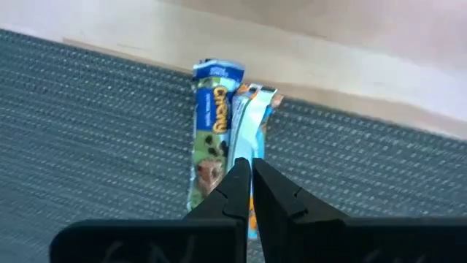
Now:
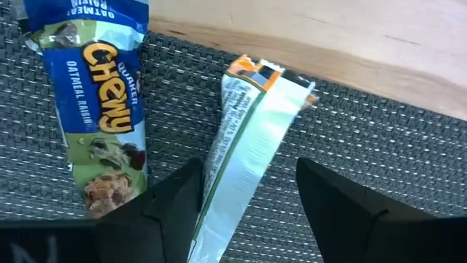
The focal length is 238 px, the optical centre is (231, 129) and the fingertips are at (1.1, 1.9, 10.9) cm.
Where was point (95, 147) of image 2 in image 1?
[207, 140]
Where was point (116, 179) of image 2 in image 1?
[215, 162]
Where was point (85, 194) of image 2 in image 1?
[198, 167]
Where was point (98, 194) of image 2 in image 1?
[205, 169]
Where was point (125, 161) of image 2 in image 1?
[221, 150]
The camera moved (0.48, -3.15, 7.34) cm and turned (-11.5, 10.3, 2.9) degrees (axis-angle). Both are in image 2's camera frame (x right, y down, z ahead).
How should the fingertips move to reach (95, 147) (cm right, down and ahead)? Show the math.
Same point in image 1: (207, 140)
Lens distortion: small
Corrected for the turn = (207, 140) rotated by (11.5, -10.3, -2.9) degrees = (161, 94)
Disparity in x = 161 - 95 = 66 px
Pixels from centre = 161 - 231 = -70 px
Depth = (focal length × move right - pixels from centre × move ahead) / disparity = (238 × 0.48 - (-70) × 7.34) / 66 = (114.24 - (-513.8)) / 66 = 628.04 / 66 = 9.5 cm
Right of the camera = (x - centre x) × depth / focal length = (95 - 231) × 9.5 / 238 = -5.4 cm
Down from the camera = (y - centre y) × depth / focal length = (147 - 129) × 9.5 / 238 = 0.7 cm
From the fingertips = (right, down, depth) - fingertips = (-5.4, 0.7, 9.5) - (1.1, 1.9, 10.9) = (-6.5, -1.2, -1.4) cm
Between the fingers? no
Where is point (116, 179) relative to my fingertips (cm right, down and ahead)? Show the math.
Same point in image 1: (215, 162)
Lens distortion: small
Corrected for the turn = (215, 162) rotated by (11.5, -10.3, -2.9) degrees = (172, 116)
Disparity in y = 116 - 179 = -63 px
Pixels from centre = 116 - 129 = -13 px
Depth = (focal length × move down - pixels from centre × move ahead) / disparity = (238 × (-3.15) - (-13) × 7.34) / (-63) = (-749.7 - (-95.42)) / (-63) = -654.28 / (-63) = 10.4 cm
Right of the camera = (x - centre x) × depth / focal length = (116 - 231) × 10.4 / 238 = -5.0 cm
Down from the camera = (y - centre y) × depth / focal length = (179 - 129) × 10.4 / 238 = 2.2 cm
From the fingertips = (right, down, depth) - fingertips = (-5.0, 2.2, 10.4) - (1.1, 1.9, 10.9) = (-6.1, 0.3, -0.5) cm
Between the fingers? no
